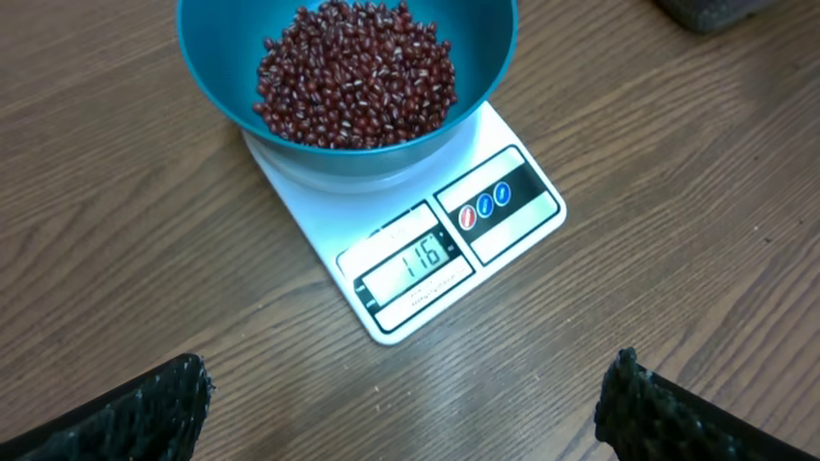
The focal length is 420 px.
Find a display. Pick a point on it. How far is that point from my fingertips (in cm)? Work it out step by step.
Where the fingertips would meet: pixel (407, 379), depth: about 9.5 cm
Display: pixel (414, 263), depth: about 25.3 cm
Ahead = object depth - fingertip depth = 25.3 - 9.5 = 15.8 cm
Right of the fingertips: about 0.3 cm
Down from the fingertips: about -1.5 cm
Distance = sqrt(ahead^2 + right^2 + down^2) = sqrt(15.8^2 + 0.3^2 + (-1.5)^2) = 15.9 cm
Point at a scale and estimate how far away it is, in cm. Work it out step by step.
Position in the image: (414, 231)
Opposite edges: (311, 245), (502, 120)
Size in the image = sqrt((502 - 311)^2 + (245 - 120)^2) = 228 px
Physical size: about 15.0 cm
Depth = focal length * physical size / size in the image = 420 * 15.0 / 228 = 27.6 cm
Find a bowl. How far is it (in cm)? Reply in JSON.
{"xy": [223, 26], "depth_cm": 22.6}
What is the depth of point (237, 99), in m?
0.231
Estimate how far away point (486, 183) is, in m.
0.269
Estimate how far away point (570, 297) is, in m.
0.271
